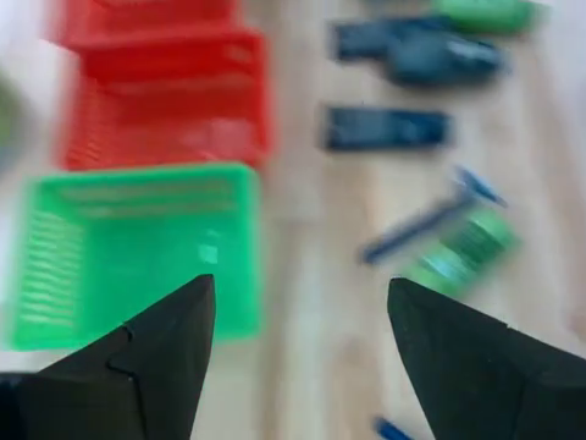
the green basket at 137,251 forward separation from the fingertips along the gripper's pointing direction	18.0 centimeters
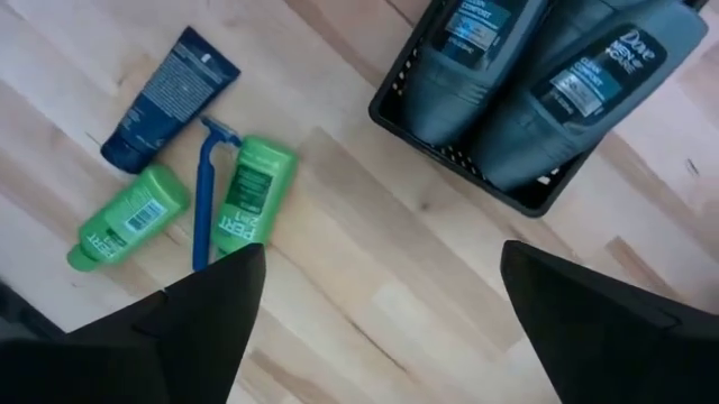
the thin razor at 202,190 forward separation from the fingertips along the gripper's pointing direction	13.8 centimeters
